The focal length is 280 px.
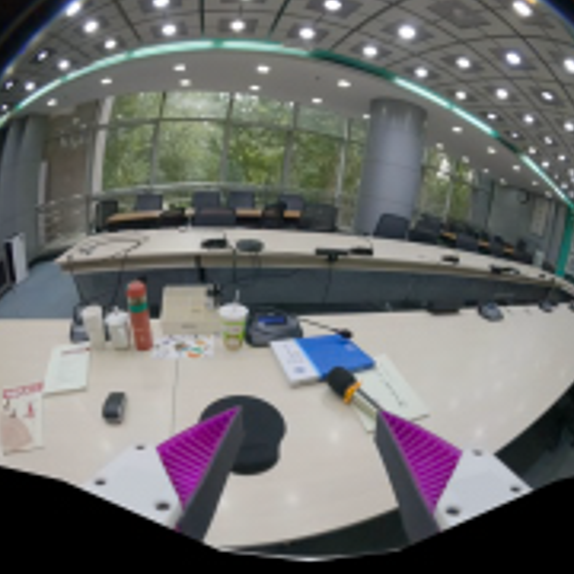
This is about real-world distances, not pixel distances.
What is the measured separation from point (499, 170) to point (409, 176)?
462.6 centimetres

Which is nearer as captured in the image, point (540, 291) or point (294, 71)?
point (294, 71)

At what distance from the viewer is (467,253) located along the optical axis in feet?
11.229

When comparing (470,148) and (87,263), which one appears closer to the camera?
(87,263)

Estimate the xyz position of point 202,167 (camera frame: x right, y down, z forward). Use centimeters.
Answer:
(-169.6, -237.7, 499.5)

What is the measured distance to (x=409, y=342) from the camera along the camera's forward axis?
3.394 feet

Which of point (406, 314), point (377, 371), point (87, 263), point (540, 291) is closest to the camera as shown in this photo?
point (377, 371)

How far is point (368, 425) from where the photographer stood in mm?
620

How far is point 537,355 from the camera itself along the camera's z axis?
966mm

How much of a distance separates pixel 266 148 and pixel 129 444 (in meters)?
5.699

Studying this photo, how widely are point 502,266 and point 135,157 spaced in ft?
21.506

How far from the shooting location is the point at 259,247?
2016mm

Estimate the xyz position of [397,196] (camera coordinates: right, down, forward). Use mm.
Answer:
(1718, -1483, 4051)

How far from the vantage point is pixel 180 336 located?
36.72 inches

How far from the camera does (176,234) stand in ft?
7.867

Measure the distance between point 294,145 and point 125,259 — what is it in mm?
4669

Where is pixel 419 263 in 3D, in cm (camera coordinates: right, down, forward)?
(121.2, -23.9, 237.2)

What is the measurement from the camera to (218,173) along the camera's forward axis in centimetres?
514.1

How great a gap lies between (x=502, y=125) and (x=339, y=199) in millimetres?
4076

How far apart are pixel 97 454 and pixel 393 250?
9.201 feet

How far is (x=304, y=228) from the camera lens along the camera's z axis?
355.9 cm

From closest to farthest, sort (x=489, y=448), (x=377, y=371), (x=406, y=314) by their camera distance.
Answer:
(x=489, y=448), (x=377, y=371), (x=406, y=314)
